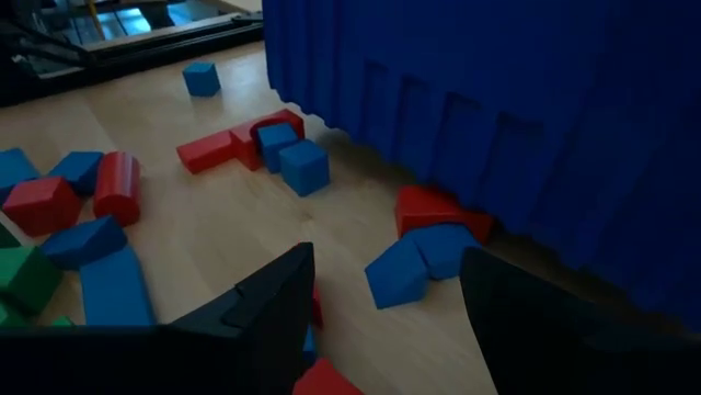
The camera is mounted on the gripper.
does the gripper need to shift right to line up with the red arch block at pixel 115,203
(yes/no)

No

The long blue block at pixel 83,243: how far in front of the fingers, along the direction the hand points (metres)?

0.102 m forward.

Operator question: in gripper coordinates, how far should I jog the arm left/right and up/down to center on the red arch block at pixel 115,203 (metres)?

It's 0.181 m left and 0.036 m down in the gripper's frame.

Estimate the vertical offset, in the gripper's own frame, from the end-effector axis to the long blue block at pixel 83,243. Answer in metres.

The gripper should go 0.048 m down.

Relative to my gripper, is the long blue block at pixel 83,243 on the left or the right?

Looks like left.

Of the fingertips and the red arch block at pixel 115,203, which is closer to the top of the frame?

The red arch block at pixel 115,203 is nearer the top of the frame than the fingertips.

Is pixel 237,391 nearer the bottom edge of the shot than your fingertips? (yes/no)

Yes.

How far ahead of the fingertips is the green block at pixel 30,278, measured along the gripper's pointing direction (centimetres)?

7.9 cm along the approach axis.

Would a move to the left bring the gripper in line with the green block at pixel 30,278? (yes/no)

Yes

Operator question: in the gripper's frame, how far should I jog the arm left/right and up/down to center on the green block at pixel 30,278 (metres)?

Aligning the claw with the green block at pixel 30,278 in the end effector's frame takes 0.198 m left and 0.059 m down.

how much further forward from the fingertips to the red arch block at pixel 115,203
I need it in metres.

0.139 m or so.

